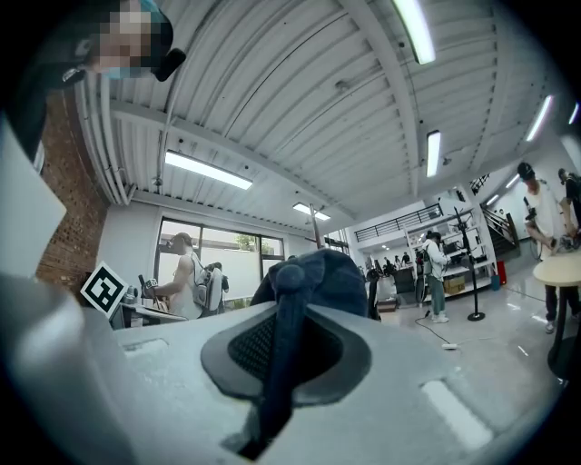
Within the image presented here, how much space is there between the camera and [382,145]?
164.4 cm

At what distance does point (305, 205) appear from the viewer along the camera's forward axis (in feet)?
8.506

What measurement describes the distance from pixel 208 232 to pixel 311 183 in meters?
2.610

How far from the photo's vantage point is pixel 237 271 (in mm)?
3305

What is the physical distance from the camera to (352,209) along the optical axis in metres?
3.754

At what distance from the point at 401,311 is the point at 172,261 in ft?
16.692

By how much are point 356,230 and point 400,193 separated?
412.2 cm

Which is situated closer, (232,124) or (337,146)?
(232,124)

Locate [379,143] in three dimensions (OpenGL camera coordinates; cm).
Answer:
(131.4, 135.0, -161.7)

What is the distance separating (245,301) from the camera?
10.503ft

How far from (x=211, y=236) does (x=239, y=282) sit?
4.412 feet

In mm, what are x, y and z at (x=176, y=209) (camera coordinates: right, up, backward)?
(-2383, 523, -2351)

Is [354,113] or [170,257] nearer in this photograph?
[354,113]

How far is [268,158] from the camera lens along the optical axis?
1.824 m

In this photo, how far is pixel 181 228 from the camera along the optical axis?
8.482 ft

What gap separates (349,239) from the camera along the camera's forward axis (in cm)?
696.0

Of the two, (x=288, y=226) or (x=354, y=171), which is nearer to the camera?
(x=354, y=171)
